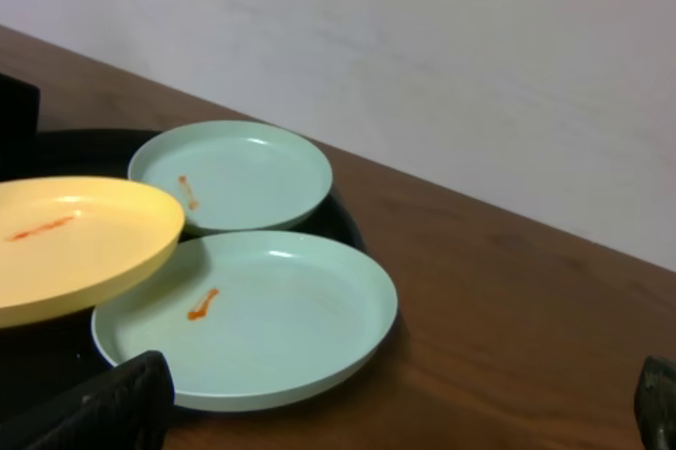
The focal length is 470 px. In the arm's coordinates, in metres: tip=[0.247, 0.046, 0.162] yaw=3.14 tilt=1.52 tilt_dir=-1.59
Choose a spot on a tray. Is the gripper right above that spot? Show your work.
Tray: at (6, 367)
Going straight down, the gripper lands: below the picture
Gap right in the picture ≈ -0.188 m
Gap up in the picture ≈ 0.124 m
Picture right, in the arm's axes = (cos(yaw), sin(yaw)) = (cos(3.14), sin(3.14)) = (-1.000, 0.002)
Picture up, in the arm's axes = (-sin(yaw), cos(yaw)) = (-0.002, -1.000)
Move = gap right × picture right + gap up × picture up = -0.188 × (-1.000, 0.002) + 0.124 × (-0.002, -1.000) = (0.188, -0.124) m
New position = tip + move = (0.247, 0.046) + (0.188, -0.124) = (0.435, -0.078) m
Length of the move = √(0.188² + (-0.124)²) = 0.225 m
Lined up (within 0.02 m)? 0.225 ≥ 0.02, so no
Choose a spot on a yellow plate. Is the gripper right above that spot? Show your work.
Yellow plate: at (51, 241)
Going straight down, the gripper lands: below the picture
Gap right in the picture ≈ -0.219 m
Gap up in the picture ≈ 0.215 m
Picture right, in the arm's axes = (cos(yaw), sin(yaw)) = (cos(3.14), sin(3.14)) = (-1.000, 0.002)
Picture up, in the arm's axes = (-sin(yaw), cos(yaw)) = (-0.002, -1.000)
Move = gap right × picture right + gap up × picture up = -0.219 × (-1.000, 0.002) + 0.215 × (-0.002, -1.000) = (0.219, -0.215) m
New position = tip + move = (0.247, 0.046) + (0.219, -0.215) = (0.466, -0.169) m
Length of the move = √(0.219² + (-0.215)²) = 0.307 m
Lined up (within 0.02 m)? 0.307 ≥ 0.02, so no
